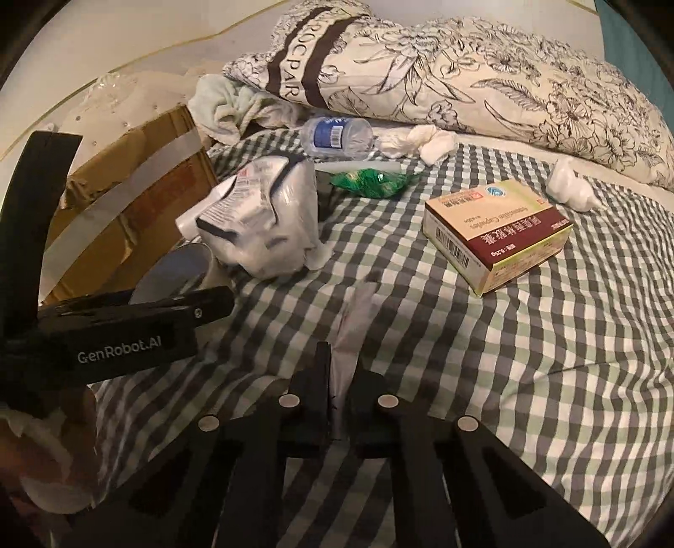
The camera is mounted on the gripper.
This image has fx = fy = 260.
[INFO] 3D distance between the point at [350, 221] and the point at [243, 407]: 0.166 m.
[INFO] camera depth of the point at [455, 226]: 0.149 m.
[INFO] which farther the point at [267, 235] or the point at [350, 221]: The point at [350, 221].
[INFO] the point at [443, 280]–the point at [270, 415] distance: 0.134 m.
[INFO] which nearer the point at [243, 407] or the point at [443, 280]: The point at [243, 407].
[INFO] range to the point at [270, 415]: 0.069 m.
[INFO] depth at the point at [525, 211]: 0.148 m.
